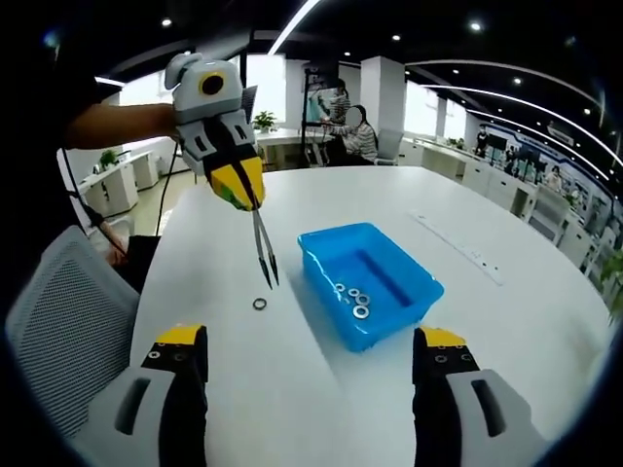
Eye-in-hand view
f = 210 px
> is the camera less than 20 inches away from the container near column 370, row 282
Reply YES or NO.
YES
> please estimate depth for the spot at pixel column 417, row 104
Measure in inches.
Its depth is about 154.0 inches.
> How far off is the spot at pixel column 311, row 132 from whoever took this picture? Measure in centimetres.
Close to 205.8 centimetres.
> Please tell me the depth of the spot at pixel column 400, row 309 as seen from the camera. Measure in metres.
It's about 0.234 metres away.
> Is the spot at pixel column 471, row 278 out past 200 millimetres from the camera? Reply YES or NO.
YES
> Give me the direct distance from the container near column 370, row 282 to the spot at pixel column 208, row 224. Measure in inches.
Best guess: 13.7 inches.
